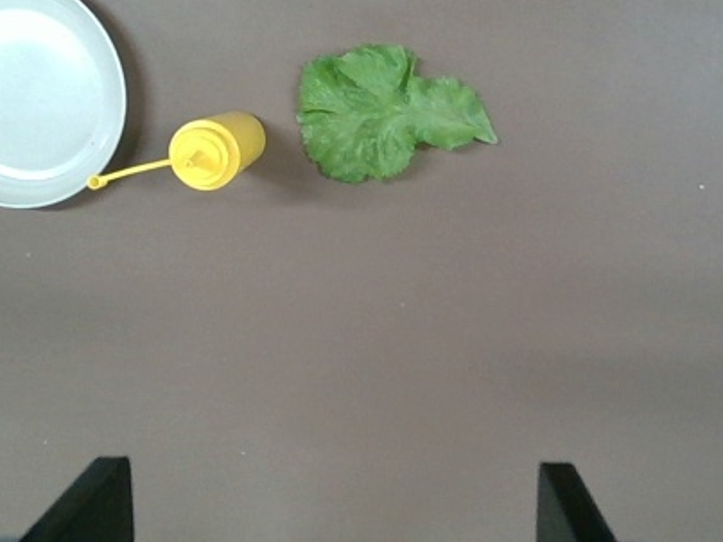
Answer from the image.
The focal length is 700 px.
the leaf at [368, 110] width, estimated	5.6 in
